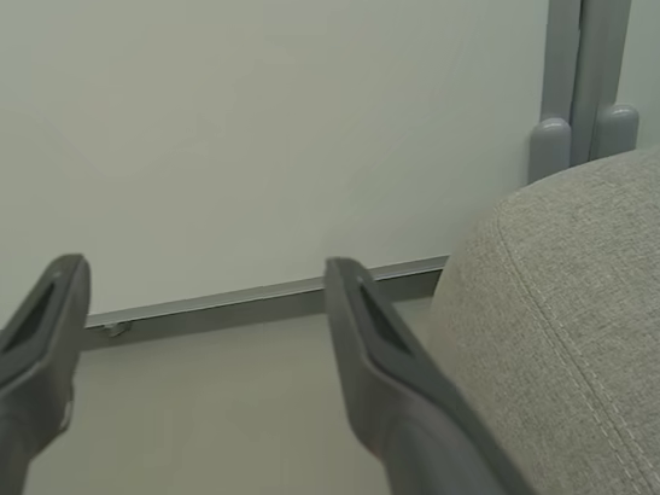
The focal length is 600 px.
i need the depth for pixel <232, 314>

Roughly 827 millimeters

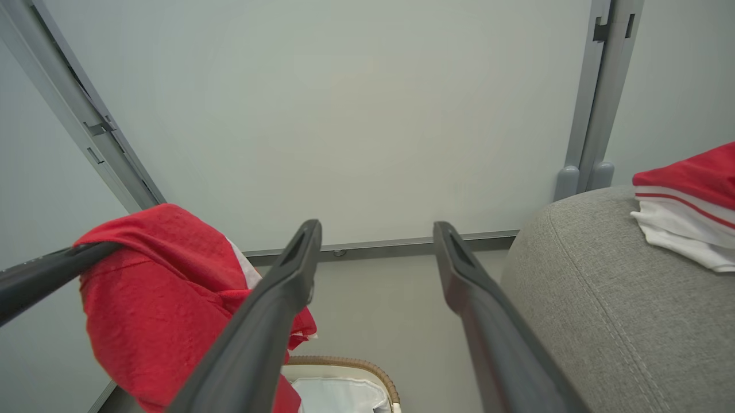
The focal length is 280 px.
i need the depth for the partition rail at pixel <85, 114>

Roughly 555 millimeters

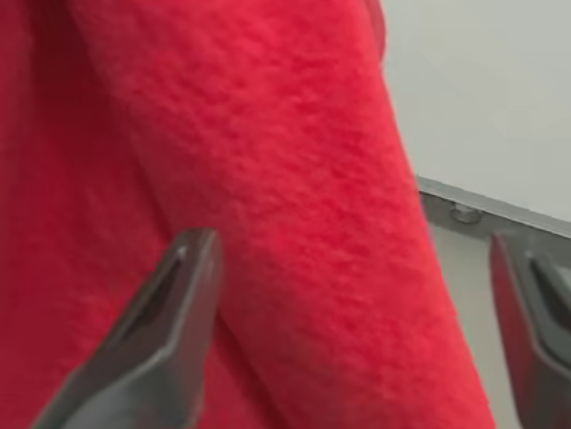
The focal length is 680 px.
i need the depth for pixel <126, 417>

Roughly 79 millimeters

